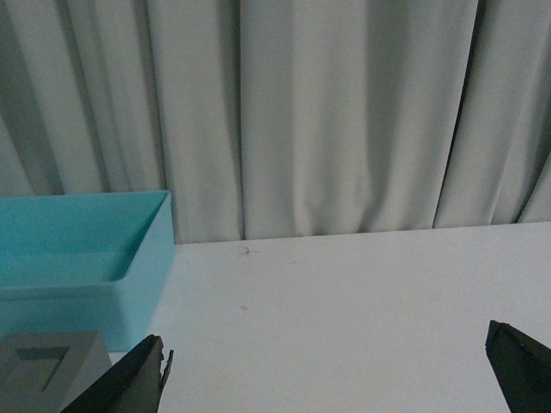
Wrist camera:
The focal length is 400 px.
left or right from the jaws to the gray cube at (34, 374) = Left.
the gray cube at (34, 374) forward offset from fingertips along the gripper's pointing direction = 168 mm.
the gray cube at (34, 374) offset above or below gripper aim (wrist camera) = 198 mm down.
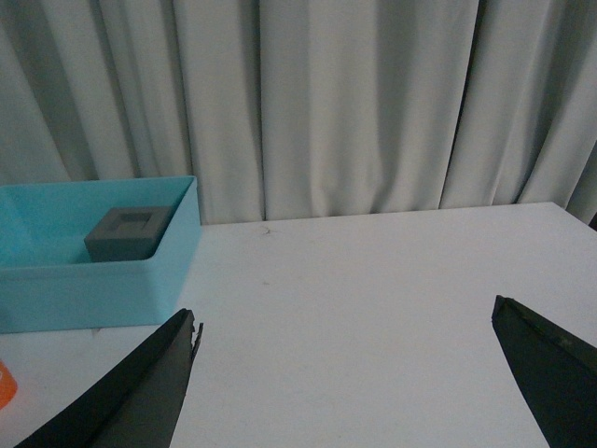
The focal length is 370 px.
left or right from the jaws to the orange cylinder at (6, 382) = Left.
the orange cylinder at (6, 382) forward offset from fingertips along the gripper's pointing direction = 165 mm.
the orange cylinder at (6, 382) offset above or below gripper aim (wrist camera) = 248 mm down.
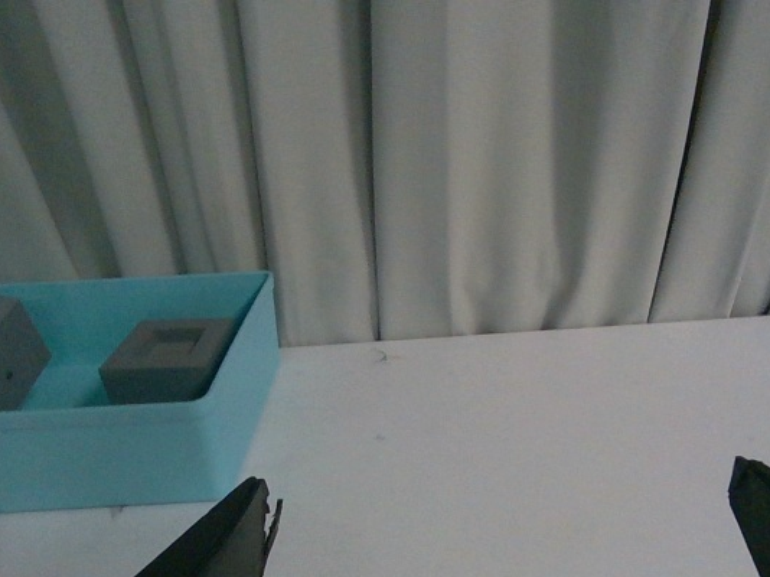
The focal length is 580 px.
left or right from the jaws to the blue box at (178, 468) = Left.
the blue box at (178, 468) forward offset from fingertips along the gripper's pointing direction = 259 mm.
